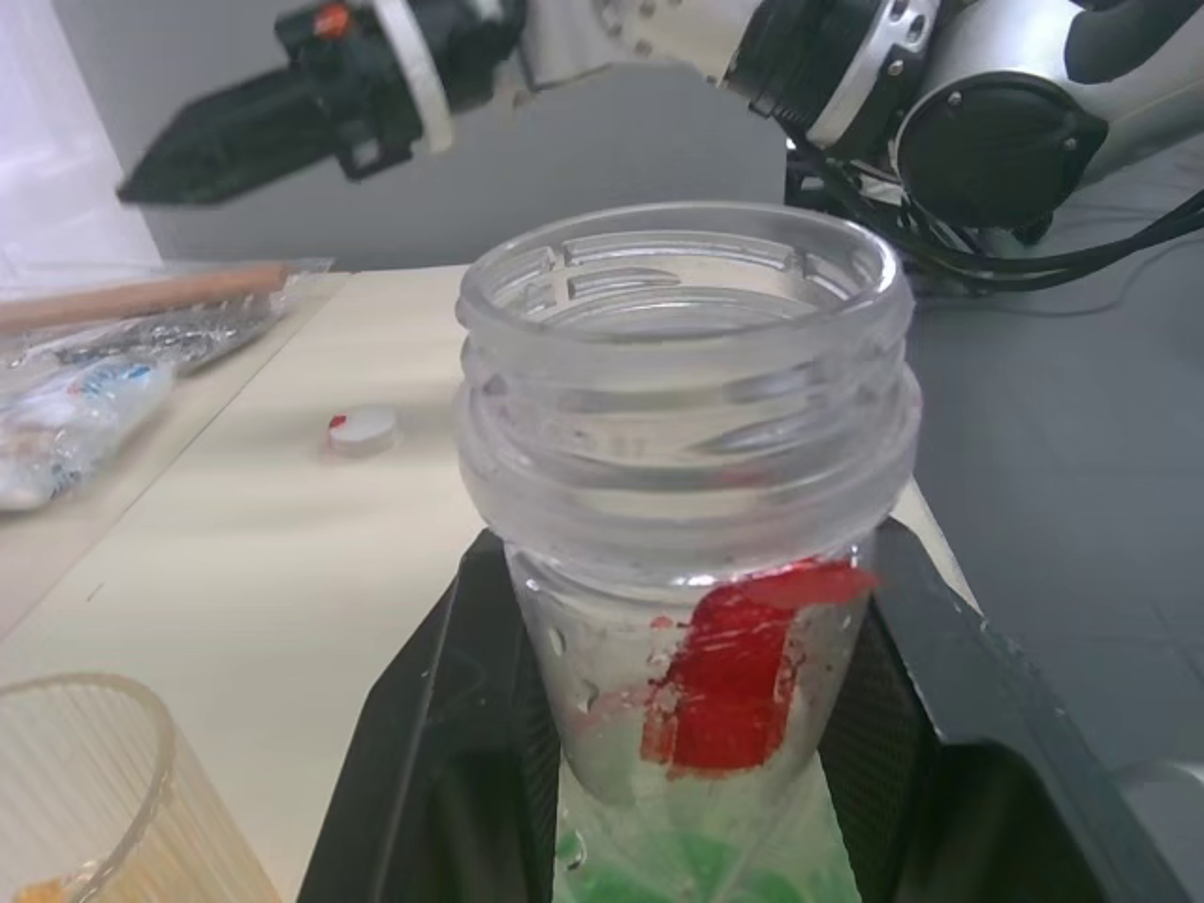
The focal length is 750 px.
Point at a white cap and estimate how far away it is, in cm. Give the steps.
Location: (365, 431)
Endpoints: (330, 430), (396, 430)
Size in pixels = 396 − 330 = 66 px
Physical size ≈ 3.5 cm
Depth = focal length × physical size / size in pixels = 750 × 3.5 / 66 = 39.8 cm
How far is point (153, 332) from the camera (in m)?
0.48
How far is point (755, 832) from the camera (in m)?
0.07
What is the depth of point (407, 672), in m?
0.06
